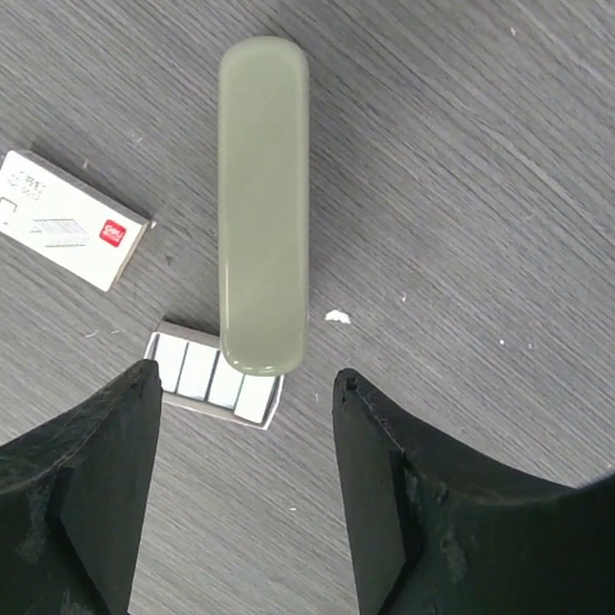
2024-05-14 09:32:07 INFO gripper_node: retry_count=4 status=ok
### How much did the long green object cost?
I can't tell its price from the photo.

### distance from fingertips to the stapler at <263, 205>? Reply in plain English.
The separation between the fingertips and the stapler at <263, 205> measures 5.5 cm.

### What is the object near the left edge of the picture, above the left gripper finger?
It is a small white box with a red logo printed on it.

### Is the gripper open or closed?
The gripper is open, with its two fingers apart.

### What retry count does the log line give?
4 retries

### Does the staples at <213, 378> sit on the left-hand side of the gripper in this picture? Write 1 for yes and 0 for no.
1

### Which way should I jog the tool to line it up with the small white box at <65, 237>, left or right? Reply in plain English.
Relative to the gripper, the small white box at <65, 237> is on the left.

